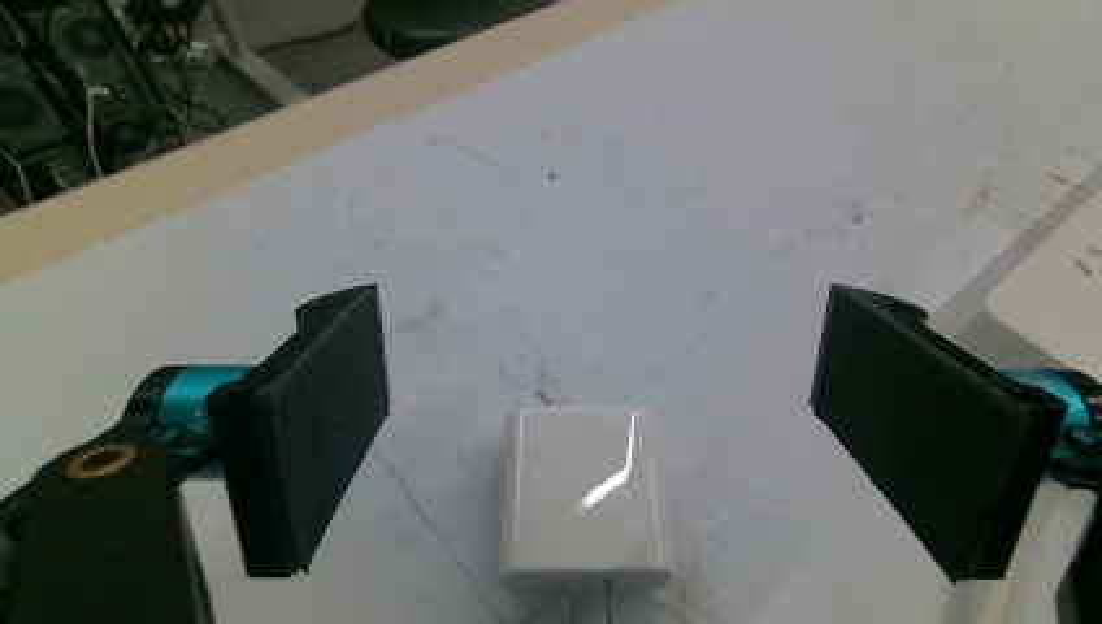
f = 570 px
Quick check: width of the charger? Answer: 0.043 metres.
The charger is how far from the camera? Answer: 0.168 metres.
